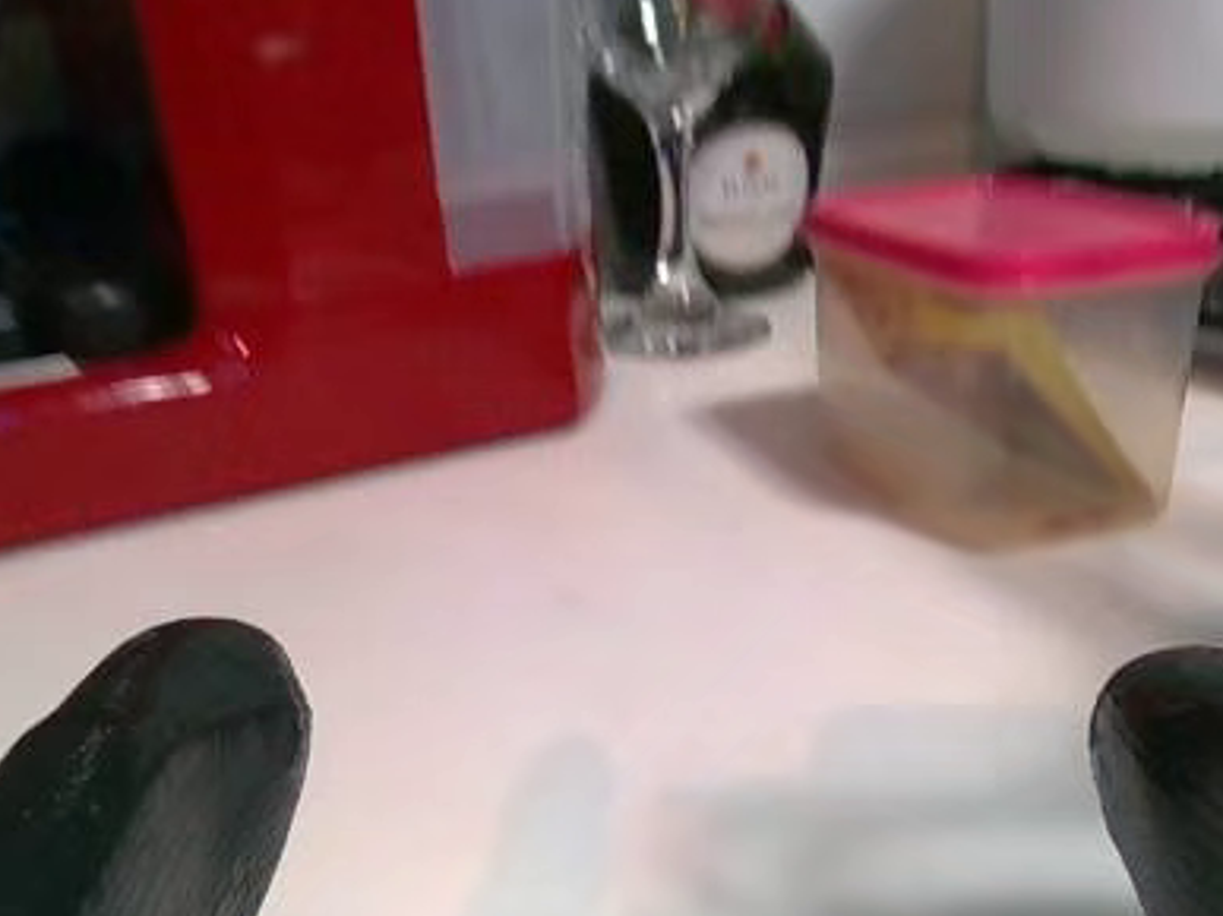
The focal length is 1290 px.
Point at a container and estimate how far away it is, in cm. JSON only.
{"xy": [1016, 345], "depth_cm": 25.8}
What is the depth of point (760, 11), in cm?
45.9
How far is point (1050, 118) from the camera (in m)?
0.477
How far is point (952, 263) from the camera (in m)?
0.257
